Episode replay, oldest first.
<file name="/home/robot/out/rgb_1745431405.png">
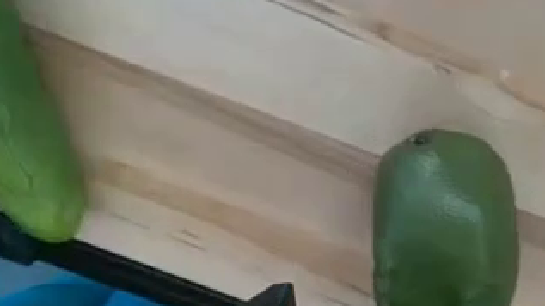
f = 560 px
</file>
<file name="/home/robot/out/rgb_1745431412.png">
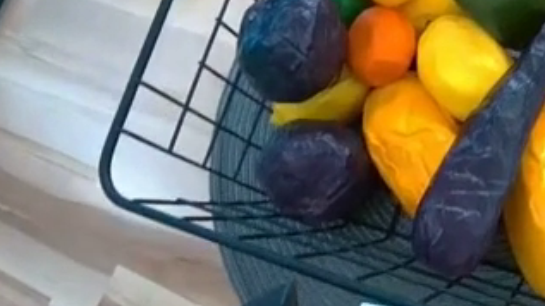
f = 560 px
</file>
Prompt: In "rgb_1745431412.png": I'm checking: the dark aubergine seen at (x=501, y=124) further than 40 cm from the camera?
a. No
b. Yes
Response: a

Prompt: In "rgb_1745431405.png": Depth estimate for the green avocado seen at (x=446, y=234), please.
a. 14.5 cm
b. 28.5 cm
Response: a

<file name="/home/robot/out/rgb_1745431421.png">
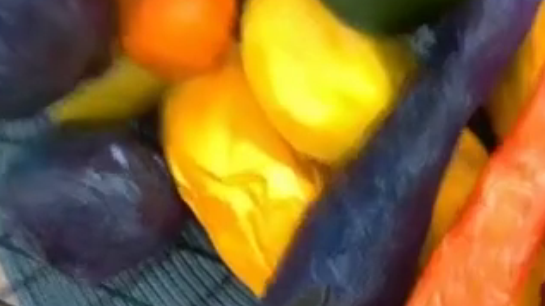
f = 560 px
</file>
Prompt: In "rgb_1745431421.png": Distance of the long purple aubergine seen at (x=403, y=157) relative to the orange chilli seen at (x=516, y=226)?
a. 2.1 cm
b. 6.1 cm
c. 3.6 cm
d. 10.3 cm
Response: c

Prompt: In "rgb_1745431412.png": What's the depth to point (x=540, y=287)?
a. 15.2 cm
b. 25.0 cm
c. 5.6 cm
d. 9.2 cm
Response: b

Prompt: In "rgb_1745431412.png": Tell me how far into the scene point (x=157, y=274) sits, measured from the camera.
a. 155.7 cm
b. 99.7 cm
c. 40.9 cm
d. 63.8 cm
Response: c

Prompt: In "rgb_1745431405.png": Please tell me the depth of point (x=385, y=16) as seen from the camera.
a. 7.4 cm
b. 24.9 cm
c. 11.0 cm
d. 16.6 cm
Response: d

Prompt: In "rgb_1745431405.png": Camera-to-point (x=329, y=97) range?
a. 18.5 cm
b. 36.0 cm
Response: a

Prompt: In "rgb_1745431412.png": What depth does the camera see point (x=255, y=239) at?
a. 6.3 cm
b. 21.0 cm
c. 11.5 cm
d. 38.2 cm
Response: d

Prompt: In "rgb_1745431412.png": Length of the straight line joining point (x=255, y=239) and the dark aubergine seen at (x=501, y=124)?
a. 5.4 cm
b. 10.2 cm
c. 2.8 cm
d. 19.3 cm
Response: d

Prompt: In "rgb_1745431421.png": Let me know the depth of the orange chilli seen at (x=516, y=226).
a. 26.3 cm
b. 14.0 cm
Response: b

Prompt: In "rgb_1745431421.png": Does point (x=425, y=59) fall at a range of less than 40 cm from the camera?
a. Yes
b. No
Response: a

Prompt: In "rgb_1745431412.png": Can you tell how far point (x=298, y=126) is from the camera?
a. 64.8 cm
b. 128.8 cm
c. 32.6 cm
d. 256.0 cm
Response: c

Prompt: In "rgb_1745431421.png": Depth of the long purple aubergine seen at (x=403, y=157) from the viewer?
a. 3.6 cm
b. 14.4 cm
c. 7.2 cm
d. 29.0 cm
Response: b

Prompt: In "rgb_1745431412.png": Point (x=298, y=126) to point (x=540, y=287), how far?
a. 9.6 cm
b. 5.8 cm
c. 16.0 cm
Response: c

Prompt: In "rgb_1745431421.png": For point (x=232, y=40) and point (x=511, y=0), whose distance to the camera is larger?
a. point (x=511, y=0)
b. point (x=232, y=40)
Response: b

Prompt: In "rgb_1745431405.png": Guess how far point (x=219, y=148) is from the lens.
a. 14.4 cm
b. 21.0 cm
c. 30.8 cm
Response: b

